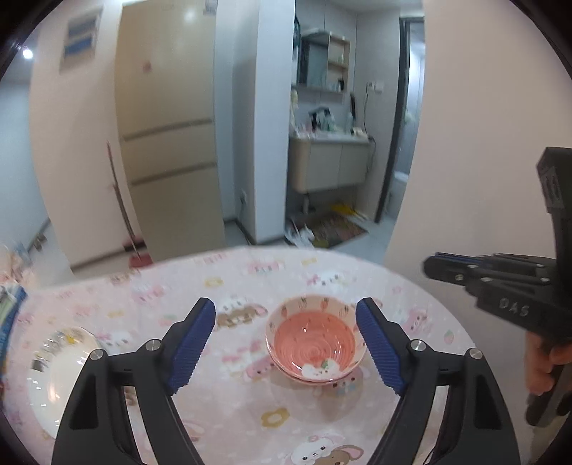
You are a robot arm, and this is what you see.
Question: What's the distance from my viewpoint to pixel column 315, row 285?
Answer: 41.2 cm

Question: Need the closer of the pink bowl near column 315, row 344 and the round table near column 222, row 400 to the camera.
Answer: the round table

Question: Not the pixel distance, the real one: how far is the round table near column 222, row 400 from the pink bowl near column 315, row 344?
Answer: 15.3 cm

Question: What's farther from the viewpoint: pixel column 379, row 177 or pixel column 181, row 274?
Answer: pixel column 379, row 177

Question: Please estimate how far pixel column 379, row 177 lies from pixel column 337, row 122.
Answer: 68.7 cm

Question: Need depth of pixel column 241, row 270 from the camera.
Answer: 43.8 cm

